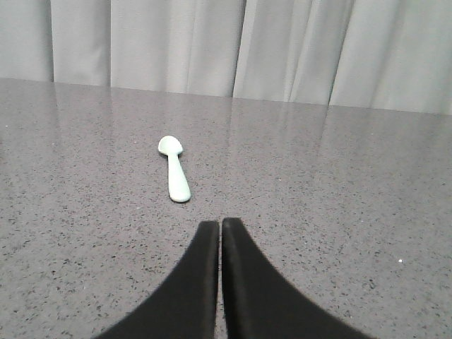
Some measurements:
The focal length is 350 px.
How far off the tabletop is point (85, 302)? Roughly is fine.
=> Measured up from the tabletop, point (85, 302) is at 0 centimeters.
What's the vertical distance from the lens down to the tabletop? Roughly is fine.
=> The lens's height over the tabletop is 19 centimeters.
